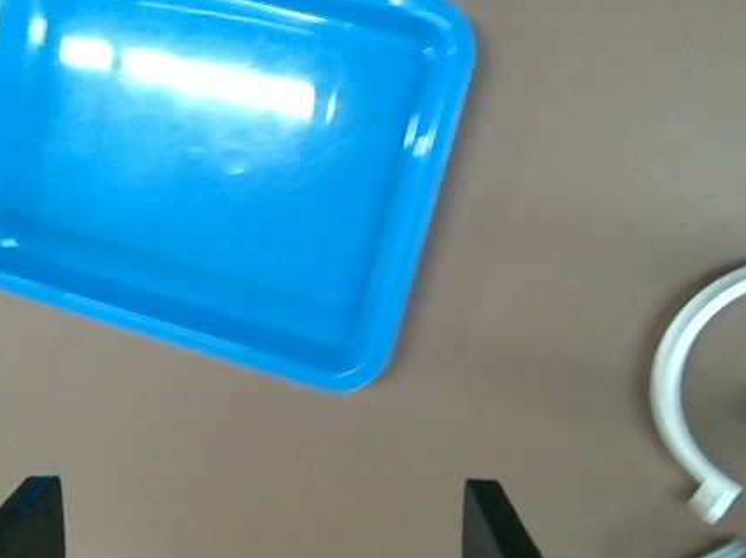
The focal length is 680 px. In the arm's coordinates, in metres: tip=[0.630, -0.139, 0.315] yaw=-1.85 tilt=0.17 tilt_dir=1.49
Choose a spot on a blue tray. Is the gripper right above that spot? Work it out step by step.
Blue tray: at (208, 132)
Where the gripper would land: (366, 292)
Error right in the picture ≈ -0.110 m
Error up in the picture ≈ 0.113 m
Picture right, in the arm's axes = (cos(yaw), sin(yaw)) = (cos(-1.85), sin(-1.85)) = (-0.276, -0.961)
Picture up, in the arm's axes = (-sin(yaw), cos(yaw)) = (0.961, -0.276)
Move = error right * picture right + error up * picture up = -0.110 * (-0.276, -0.961) + 0.113 * (0.961, -0.276) = (0.139, 0.075) m
Goal = tip + move = (0.630, -0.139) + (0.139, 0.075) = (0.769, -0.064) m
Length of the move = sqrt(0.139^2 + 0.075^2) = 0.158 m
Lined up (within 0.02 m)? 0.158 >= 0.02, so no
